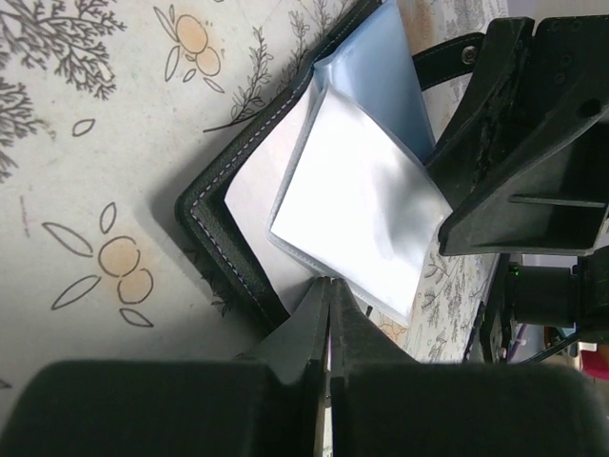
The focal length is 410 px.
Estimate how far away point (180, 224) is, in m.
0.104
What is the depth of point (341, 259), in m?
0.147
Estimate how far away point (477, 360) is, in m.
0.362
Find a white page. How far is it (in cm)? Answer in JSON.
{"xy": [363, 209], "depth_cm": 15.4}
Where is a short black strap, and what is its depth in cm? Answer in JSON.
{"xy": [442, 62], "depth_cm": 21.8}
